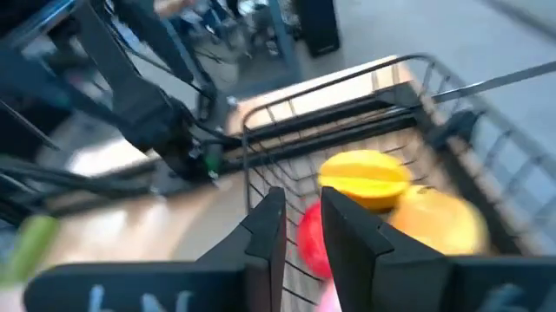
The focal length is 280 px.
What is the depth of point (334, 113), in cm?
46.0
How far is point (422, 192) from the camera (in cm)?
26.8
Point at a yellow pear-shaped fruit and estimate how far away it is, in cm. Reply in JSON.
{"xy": [363, 172], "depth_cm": 33.1}
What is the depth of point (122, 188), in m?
0.481
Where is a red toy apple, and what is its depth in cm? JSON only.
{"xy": [309, 230], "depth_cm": 28.9}
